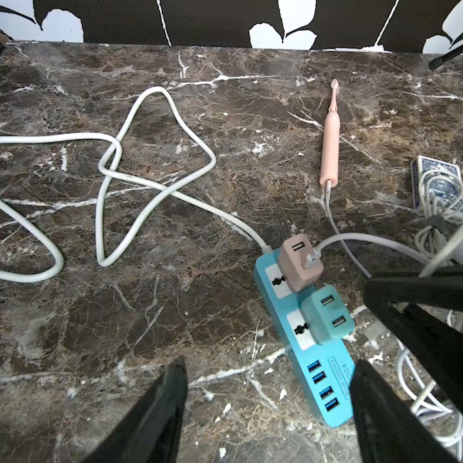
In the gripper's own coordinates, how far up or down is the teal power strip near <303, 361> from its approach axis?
down by 0.127 metres
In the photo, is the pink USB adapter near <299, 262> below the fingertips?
no
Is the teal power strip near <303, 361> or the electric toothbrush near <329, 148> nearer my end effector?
the teal power strip
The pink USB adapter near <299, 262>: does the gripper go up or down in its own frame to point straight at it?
down
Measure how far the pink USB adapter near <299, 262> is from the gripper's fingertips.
about 0.146 metres
